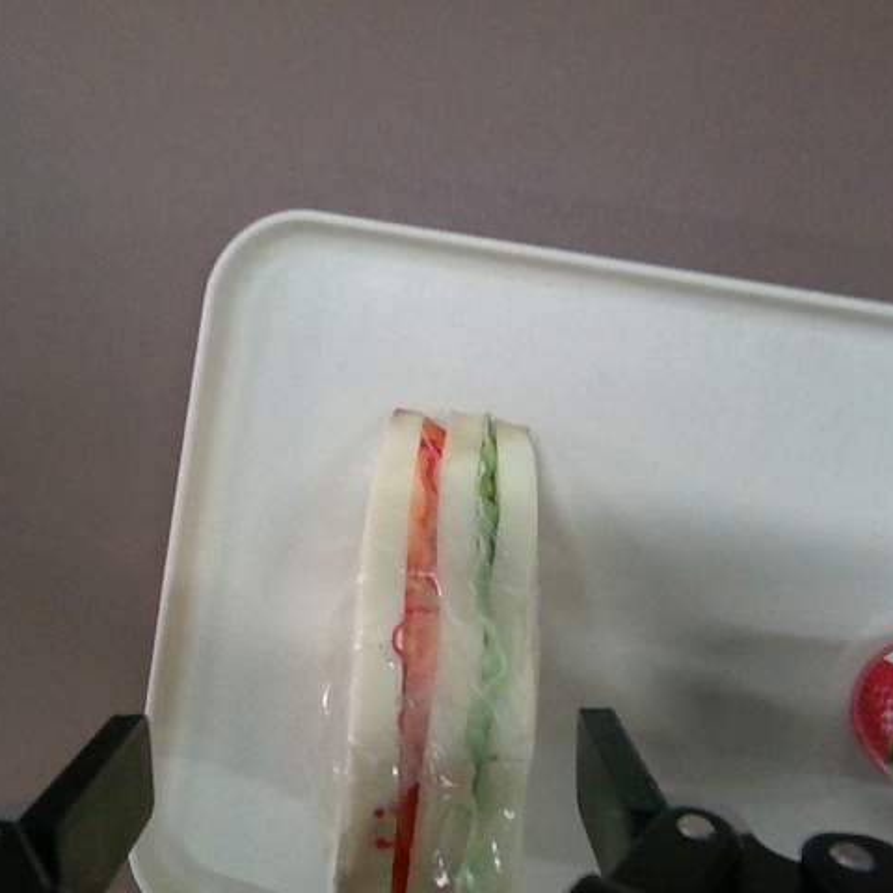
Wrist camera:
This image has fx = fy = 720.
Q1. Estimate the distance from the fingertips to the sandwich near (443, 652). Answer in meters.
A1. The gap is 0.029 meters.

